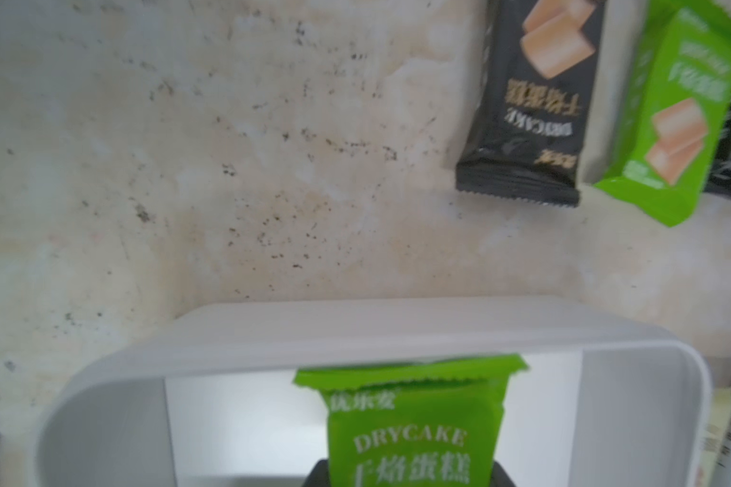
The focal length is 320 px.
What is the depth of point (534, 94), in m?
0.112
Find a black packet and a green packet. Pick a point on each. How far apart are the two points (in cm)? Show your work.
Black packet: at (525, 141), depth: about 11.5 cm
Green packet: at (690, 57), depth: about 12.3 cm
Gap across the image: about 7.5 cm
Depth gap = 12.3 - 11.5 = 0.8 cm
Total distance = sqrt(gap across the image^2 + depth gap^2) = sqrt(7.5^2 + 0.8^2) = 7.5 cm
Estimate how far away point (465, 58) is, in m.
0.122
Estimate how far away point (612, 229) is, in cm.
14.6
